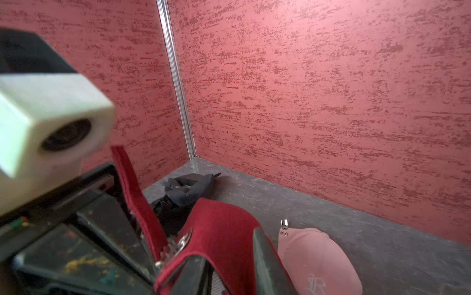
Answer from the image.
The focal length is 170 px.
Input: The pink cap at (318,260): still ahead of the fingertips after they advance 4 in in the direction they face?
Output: Yep.
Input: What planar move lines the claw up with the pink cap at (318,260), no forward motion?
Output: Translate 7.8 in to the right and 12.2 in down.
